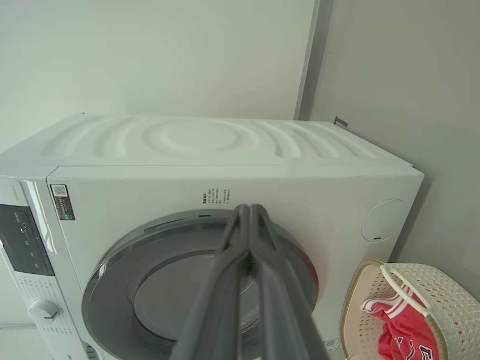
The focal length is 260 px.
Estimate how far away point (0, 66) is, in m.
0.788
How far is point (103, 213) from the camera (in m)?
0.426
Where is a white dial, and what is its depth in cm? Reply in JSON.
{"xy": [43, 310], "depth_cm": 49.3}
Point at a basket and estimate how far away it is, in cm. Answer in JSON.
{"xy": [458, 319], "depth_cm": 37.7}
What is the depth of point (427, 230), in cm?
51.3
